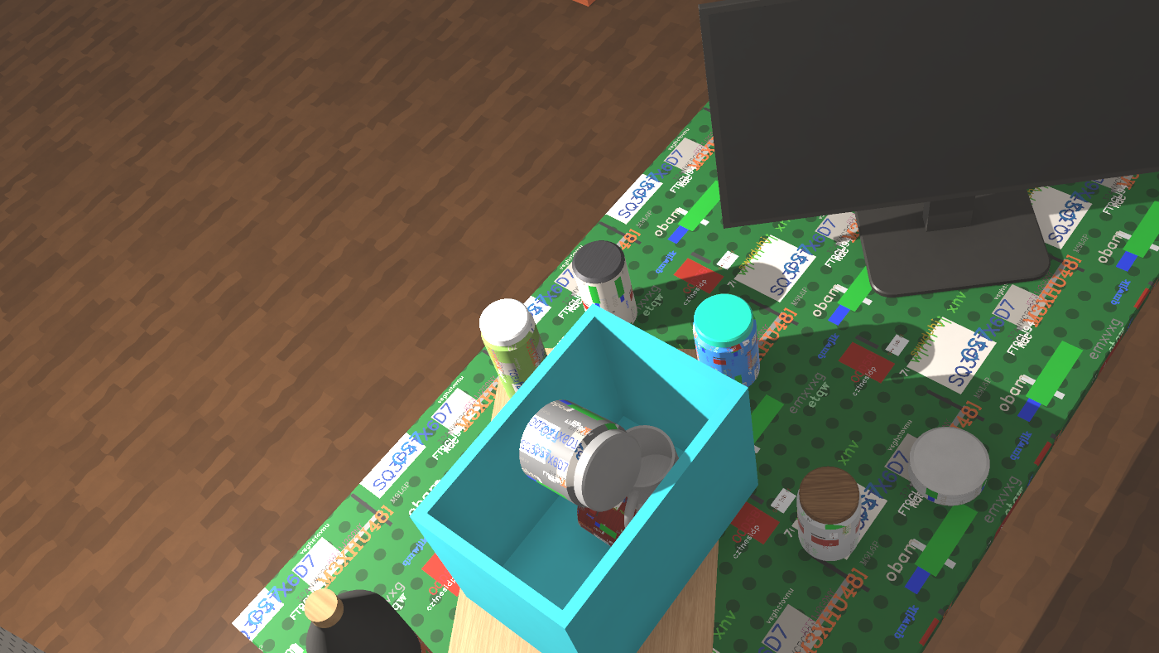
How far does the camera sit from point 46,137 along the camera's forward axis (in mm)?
3356

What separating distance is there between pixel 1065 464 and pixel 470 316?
53.05 inches

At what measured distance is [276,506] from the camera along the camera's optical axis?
2495 mm

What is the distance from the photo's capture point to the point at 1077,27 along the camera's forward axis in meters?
1.163

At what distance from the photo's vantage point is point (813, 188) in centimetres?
135.9

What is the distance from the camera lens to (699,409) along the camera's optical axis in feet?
3.977

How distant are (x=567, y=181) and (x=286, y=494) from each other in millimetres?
1047

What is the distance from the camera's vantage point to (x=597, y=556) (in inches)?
50.56

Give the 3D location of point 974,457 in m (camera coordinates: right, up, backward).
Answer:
(0.436, -0.145, -1.237)

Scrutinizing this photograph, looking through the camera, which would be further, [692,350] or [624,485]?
[692,350]

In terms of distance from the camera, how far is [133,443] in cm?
266.2

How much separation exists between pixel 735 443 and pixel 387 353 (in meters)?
1.634

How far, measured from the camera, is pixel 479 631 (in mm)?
1262

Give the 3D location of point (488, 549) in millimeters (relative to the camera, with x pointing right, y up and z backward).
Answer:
(-102, -249, -1250)

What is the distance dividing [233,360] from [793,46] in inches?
76.52

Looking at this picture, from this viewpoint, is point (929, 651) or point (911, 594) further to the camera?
point (929, 651)
